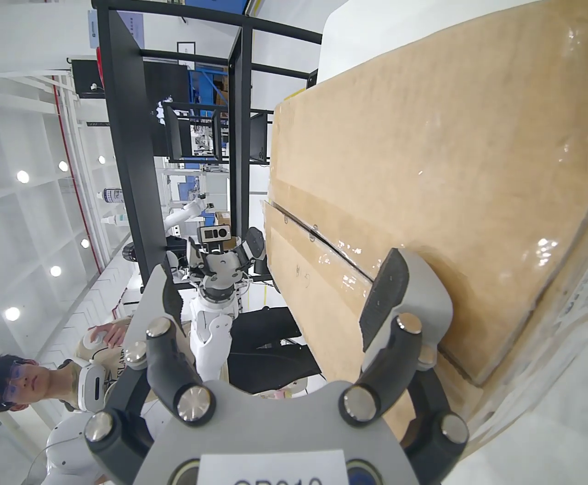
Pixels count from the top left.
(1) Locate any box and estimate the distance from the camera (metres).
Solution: (414,161), 0.094 m
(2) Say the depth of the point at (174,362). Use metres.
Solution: 0.067
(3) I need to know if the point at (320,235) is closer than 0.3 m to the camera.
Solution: Yes.
